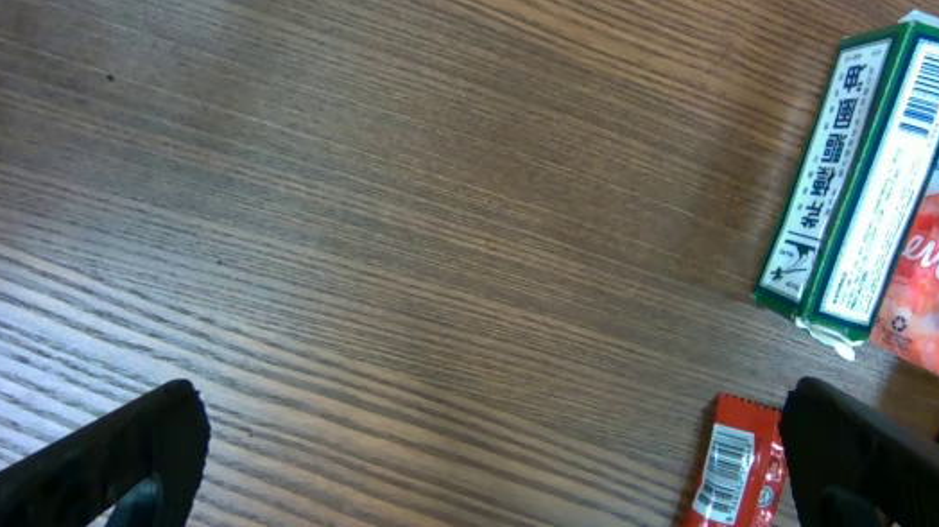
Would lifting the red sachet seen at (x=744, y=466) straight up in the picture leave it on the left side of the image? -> no
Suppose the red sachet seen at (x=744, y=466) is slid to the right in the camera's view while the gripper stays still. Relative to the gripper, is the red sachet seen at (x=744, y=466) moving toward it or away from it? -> away from it
